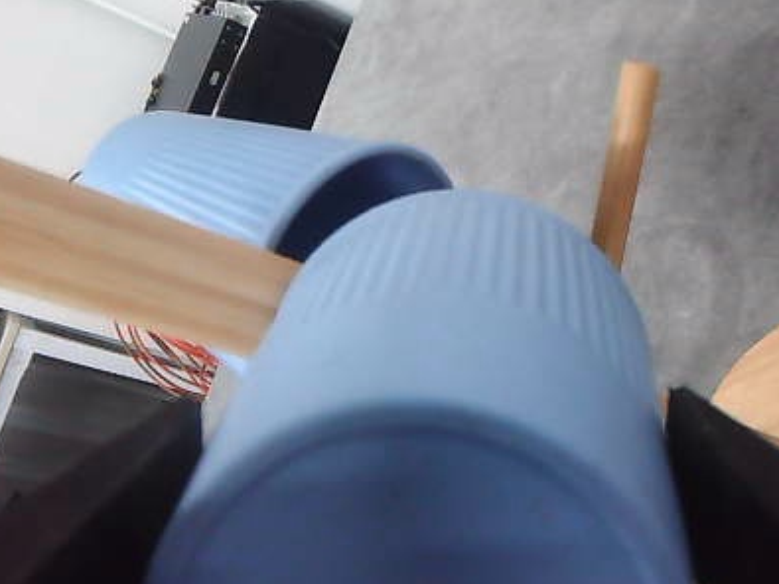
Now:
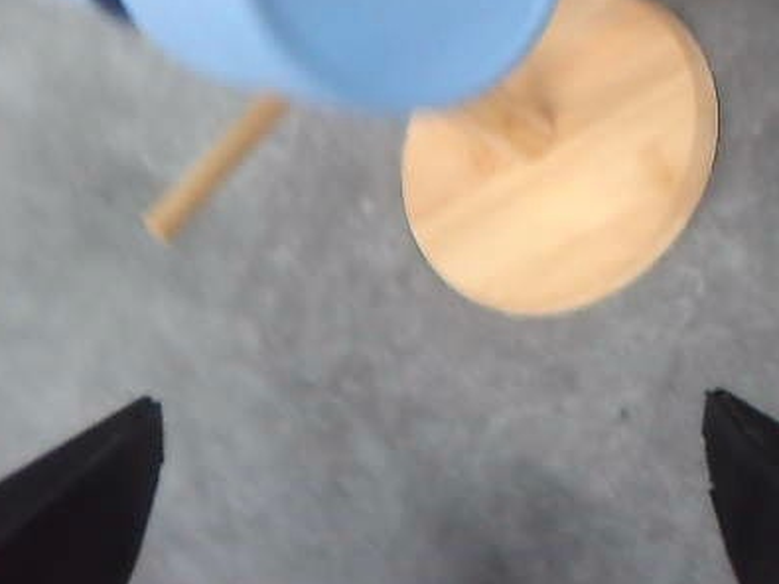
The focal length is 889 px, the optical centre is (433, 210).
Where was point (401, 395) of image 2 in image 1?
out of view
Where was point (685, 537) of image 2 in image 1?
out of view
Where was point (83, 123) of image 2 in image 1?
hidden
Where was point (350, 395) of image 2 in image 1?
out of view
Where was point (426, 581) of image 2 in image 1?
out of view
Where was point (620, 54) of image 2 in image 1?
out of view
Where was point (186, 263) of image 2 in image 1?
hidden
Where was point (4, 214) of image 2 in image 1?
hidden
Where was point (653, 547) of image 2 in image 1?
out of view
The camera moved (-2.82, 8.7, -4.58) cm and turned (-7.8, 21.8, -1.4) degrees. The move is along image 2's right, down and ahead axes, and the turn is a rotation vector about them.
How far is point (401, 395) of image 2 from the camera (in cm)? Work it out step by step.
Match in image 1: out of view, so can't triangulate
Depth by eye ≈ 40.9 cm
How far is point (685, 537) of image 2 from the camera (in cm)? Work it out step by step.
Match in image 1: out of view, so can't triangulate
Depth by eye ≈ 31.9 cm
